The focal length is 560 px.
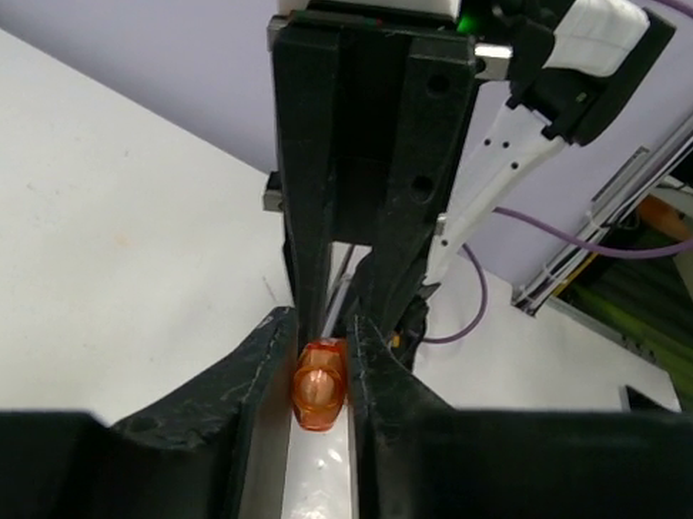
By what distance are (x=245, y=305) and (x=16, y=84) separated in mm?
458

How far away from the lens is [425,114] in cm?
17.4

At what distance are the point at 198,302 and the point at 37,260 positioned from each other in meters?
0.171

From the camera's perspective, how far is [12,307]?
0.524 m

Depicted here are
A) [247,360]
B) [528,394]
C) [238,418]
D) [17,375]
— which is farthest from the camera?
[528,394]

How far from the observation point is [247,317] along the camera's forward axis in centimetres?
64.8

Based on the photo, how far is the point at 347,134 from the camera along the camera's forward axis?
19.1cm

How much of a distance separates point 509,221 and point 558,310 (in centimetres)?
20.5

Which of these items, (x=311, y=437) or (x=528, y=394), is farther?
(x=528, y=394)

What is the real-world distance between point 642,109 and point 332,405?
2.479 feet

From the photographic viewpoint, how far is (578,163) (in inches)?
31.31

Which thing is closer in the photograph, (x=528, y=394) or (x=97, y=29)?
(x=528, y=394)

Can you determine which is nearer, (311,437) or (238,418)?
(238,418)

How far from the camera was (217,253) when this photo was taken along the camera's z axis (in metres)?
0.702

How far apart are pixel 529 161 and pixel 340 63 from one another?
39.5 cm

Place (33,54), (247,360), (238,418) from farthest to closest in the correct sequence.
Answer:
(33,54)
(247,360)
(238,418)

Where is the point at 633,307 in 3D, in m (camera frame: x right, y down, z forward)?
(1.625, 0.271, 3.161)

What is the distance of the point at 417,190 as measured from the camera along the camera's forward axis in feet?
0.611

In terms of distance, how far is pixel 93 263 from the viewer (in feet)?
1.983

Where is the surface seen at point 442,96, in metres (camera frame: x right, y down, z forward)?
(0.029, -0.050, 0.171)

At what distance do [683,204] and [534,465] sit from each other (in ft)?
3.047

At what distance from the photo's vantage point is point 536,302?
35.71 inches

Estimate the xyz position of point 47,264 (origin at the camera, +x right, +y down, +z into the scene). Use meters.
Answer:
(-0.311, 0.005, 0.577)
